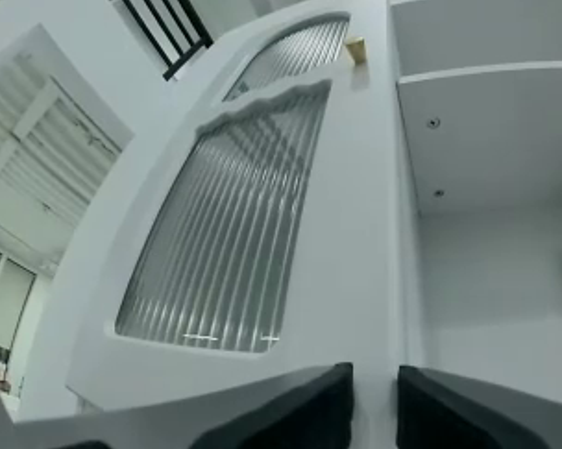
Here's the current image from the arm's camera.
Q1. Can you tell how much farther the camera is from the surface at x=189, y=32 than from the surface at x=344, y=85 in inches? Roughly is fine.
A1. 77 inches

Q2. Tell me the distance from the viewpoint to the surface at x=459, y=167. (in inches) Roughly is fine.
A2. 12 inches

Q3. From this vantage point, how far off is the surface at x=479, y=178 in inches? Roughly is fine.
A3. 12 inches

